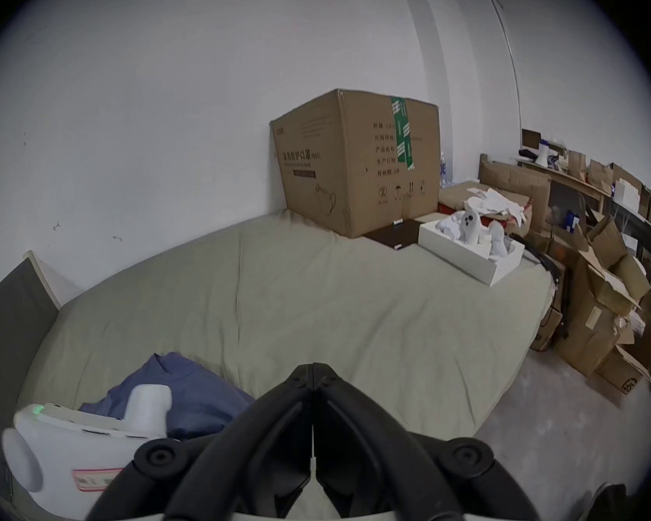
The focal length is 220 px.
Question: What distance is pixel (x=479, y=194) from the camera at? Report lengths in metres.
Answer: 0.967 metres from the camera.

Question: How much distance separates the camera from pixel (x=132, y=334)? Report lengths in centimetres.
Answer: I'd say 40.6 centimetres.

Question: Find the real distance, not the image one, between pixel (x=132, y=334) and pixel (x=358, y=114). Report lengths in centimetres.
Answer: approx 90.0 centimetres

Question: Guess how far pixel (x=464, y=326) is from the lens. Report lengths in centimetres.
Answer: Roughly 36.1 centimetres from the viewpoint.

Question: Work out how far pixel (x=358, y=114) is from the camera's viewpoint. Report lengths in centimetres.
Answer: Around 58.4 centimetres.

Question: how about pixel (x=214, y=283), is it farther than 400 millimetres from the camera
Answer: yes

